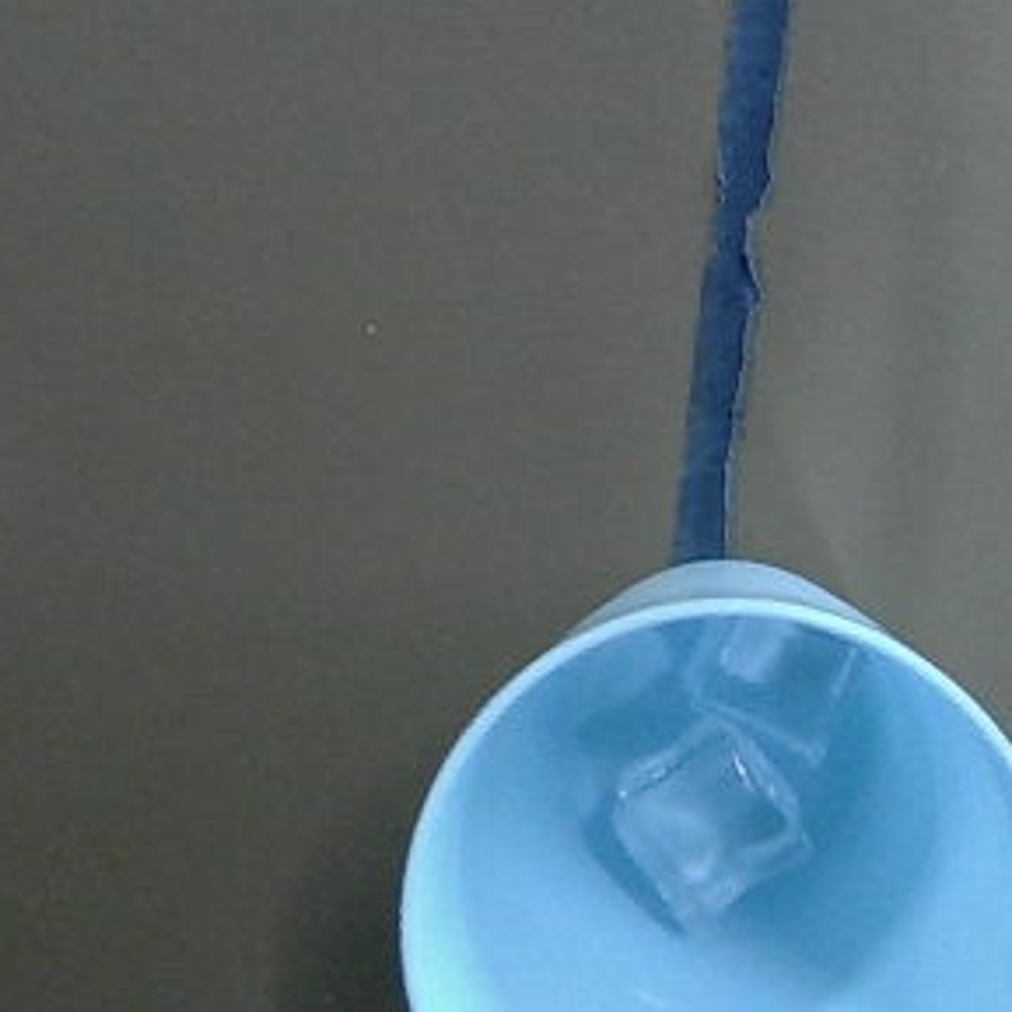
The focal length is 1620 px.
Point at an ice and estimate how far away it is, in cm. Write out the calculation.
Position in the image: (709, 821)
Edge pixels: (637, 867), (775, 772)
Apparent size = √((775 - 637)² + (867 - 772)²) = 168 px
Physical size ≈ 2.6 cm
Depth = focal length · physical size / apparent size = 1620 · 2.6 / 168 = 25.1 cm
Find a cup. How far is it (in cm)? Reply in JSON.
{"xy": [887, 985], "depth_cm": 22.4}
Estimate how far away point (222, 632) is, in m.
0.269
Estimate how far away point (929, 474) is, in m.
0.264
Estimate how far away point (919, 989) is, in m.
0.217
